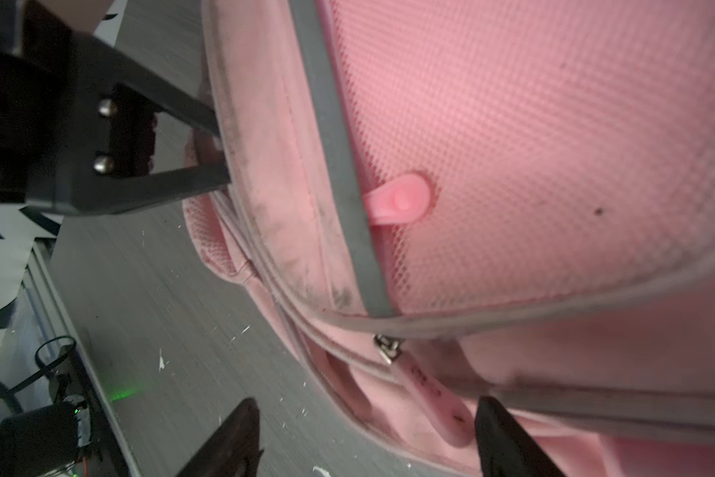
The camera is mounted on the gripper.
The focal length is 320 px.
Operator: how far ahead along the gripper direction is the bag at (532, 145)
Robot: 1.6 centimetres
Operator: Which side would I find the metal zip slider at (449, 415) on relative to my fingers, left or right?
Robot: Right
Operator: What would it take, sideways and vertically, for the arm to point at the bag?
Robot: 3.9 centimetres right / 6.9 centimetres up
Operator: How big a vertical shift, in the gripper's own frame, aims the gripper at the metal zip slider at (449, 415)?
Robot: 1.2 centimetres down
